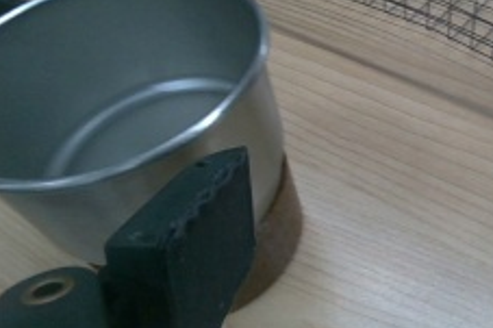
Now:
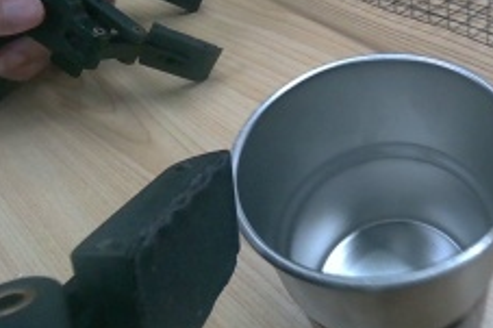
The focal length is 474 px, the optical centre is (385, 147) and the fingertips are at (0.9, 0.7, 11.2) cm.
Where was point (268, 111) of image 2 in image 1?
[1, 34]
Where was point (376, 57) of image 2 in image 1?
out of view
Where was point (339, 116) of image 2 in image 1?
[109, 45]
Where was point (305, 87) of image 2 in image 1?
[52, 10]
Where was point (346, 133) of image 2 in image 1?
[122, 65]
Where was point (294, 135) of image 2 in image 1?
[51, 67]
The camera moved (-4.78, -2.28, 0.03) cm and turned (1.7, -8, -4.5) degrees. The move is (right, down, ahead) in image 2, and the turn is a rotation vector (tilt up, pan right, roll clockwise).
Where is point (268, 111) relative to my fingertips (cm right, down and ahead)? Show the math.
Match in image 1: (1, 34)
Lens distortion: small
Corrected for the turn = (1, 34) rotated by (-1.7, 8, 4.5) degrees = (110, 34)
Disparity in x = 110 - 268 = -158 px
Pixels from centre = 110 - 385 = -275 px
Depth = (focal length · move right - pixels from centre · move ahead) / disparity = (474 · (-4.78) - (-275) · 0.03) / (-158) = (-2265.72 - (-8.25)) / (-158) = -2257.47 / (-158) = 14.3 cm
Right of the camera = (x - centre x) · depth / focal length = (268 - 385) · 14.3 / 474 = -3.5 cm
Down from the camera = (y - centre y) · depth / focal length = (111 - 147) · 14.3 / 474 = -1.1 cm
From the fingertips = (right, down, depth) - fingertips = (-3.5, -1.1, 14.3) - (0.9, 0.7, 11.2) = (-4.4, -1.8, 3.1) cm
Is that point where the fingertips would close? no
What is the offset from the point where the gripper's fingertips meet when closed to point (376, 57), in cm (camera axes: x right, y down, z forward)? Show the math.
Match in image 1: out of view, so can't triangulate
Depth ≈ 15.0 cm
Right of the camera = (x - centre x) · depth / focal length = (376 - 385) · 15.0 / 474 = -0.3 cm
Down from the camera = (y - centre y) · depth / focal length = (57 - 147) · 15.0 / 474 = -2.8 cm
From the fingertips = (right, down, depth) - fingertips = (-0.3, -2.8, 15.0) - (0.9, 0.7, 11.2) = (-1.2, -3.5, 3.8) cm
Is that point where the fingertips would close? no
